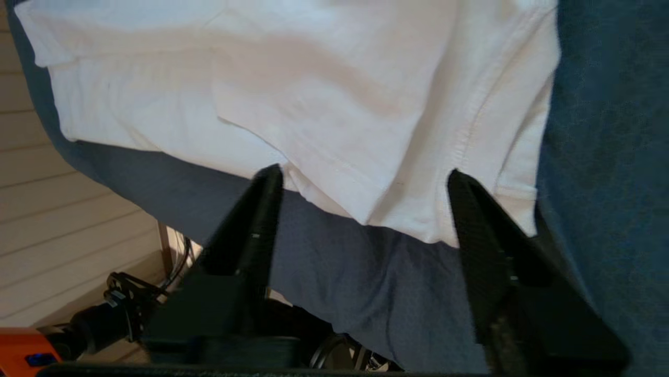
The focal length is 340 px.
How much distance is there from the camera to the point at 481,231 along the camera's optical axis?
0.314 feet

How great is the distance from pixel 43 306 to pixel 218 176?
59.60 inches

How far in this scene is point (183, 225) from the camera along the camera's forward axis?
43.5cm

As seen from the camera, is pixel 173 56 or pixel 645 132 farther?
pixel 173 56

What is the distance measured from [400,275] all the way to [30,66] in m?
0.69

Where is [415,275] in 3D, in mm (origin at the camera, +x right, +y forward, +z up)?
(59, 253, -63)

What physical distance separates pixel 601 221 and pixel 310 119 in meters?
0.18

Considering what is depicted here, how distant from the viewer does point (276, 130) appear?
260 millimetres

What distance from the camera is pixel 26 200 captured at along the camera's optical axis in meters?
1.18

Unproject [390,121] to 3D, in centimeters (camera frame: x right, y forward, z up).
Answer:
(3.1, 19.5, 4.0)

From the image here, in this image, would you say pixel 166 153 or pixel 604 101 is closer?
pixel 604 101

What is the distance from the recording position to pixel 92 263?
1.45 metres

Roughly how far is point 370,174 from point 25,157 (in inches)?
57.11

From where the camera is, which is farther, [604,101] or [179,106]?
[179,106]

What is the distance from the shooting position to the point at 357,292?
0.950ft

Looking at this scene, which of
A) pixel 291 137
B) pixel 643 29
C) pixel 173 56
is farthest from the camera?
pixel 173 56

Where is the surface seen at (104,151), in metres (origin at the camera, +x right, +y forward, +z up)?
(-0.341, 0.490, 0.058)

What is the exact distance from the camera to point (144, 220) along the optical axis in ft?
5.21

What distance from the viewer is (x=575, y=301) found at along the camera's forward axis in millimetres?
73

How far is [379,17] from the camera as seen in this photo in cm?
18.0

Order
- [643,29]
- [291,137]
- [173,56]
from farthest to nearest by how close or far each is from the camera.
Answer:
[173,56] > [291,137] > [643,29]

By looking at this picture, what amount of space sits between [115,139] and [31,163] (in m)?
1.08

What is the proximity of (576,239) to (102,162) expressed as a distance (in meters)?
0.60
